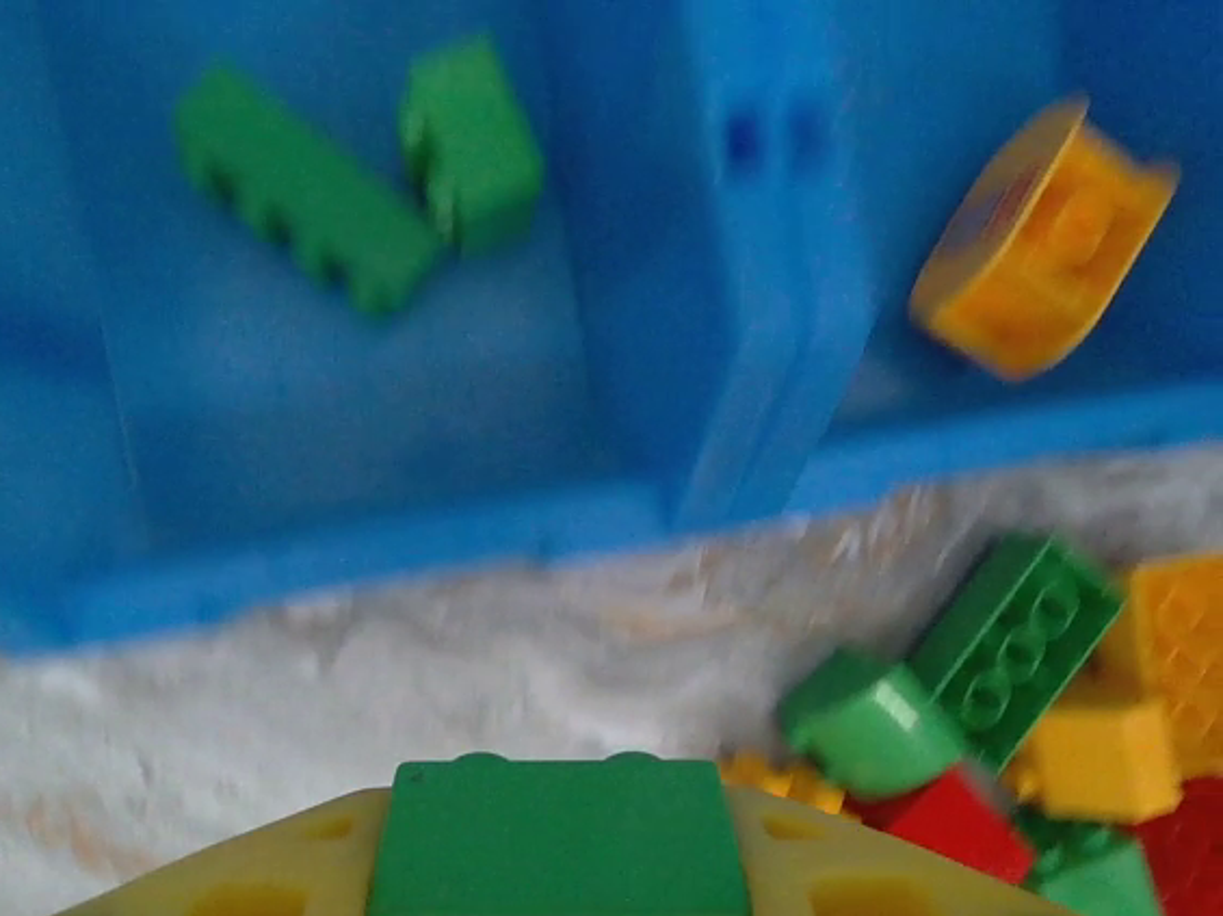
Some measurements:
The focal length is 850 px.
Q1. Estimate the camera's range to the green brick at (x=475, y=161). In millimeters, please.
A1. 194

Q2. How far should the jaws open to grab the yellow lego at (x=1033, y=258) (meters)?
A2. 0.047

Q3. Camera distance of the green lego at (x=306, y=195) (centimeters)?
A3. 19.9

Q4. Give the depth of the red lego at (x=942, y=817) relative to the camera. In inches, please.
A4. 9.0

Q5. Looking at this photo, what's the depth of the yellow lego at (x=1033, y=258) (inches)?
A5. 8.2

